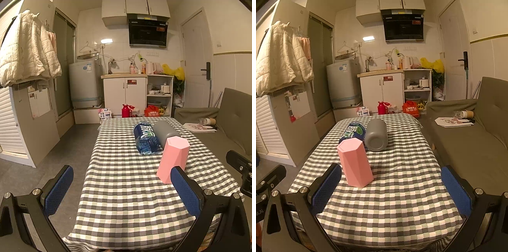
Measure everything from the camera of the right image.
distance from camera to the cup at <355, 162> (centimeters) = 22
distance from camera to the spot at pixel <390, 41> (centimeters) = 190
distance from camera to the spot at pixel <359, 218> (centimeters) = 16
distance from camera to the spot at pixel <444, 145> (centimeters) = 68
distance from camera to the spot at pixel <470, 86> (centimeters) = 113
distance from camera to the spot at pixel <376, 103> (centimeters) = 204
